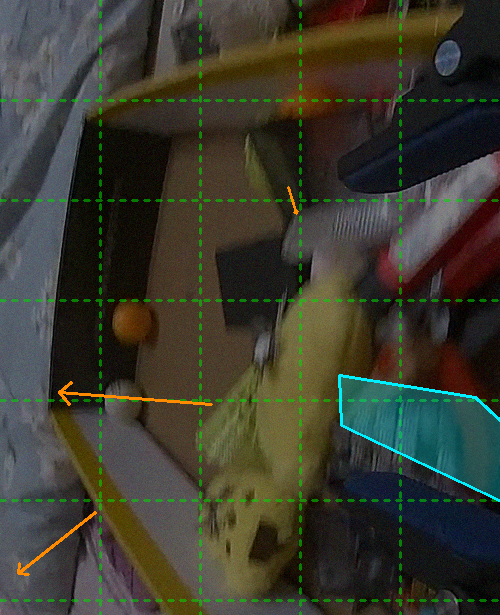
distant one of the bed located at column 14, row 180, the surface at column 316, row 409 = The bed located at column 14, row 180.
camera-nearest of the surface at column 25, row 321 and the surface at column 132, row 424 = The surface at column 132, row 424.
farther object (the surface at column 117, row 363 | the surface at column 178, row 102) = The surface at column 117, row 363.
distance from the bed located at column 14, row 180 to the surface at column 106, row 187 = 25 cm.
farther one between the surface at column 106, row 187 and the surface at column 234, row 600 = The surface at column 106, row 187.
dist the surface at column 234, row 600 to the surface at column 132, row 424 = 26 cm.
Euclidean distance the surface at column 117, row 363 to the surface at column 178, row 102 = 28 cm.
